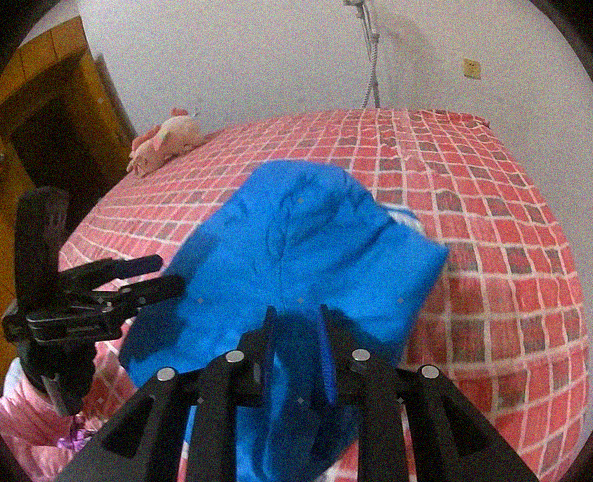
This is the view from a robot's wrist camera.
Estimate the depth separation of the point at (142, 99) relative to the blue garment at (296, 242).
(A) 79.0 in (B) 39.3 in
B
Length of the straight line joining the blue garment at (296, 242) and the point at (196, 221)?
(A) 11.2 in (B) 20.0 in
A
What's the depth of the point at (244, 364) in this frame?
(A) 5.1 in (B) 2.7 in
B
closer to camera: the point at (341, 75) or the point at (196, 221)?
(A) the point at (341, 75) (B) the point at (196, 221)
B
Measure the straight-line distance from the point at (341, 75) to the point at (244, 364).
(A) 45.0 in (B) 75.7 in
A
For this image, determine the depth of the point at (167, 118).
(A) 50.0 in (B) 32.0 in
A
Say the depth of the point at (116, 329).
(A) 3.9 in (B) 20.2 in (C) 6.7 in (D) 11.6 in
A
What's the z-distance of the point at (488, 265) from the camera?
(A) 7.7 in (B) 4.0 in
A
